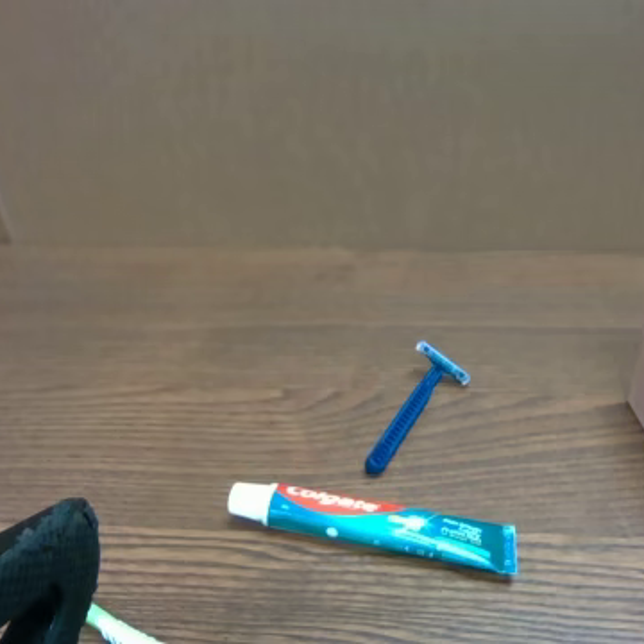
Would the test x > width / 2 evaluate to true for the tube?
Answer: yes
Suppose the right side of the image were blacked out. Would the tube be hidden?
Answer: yes
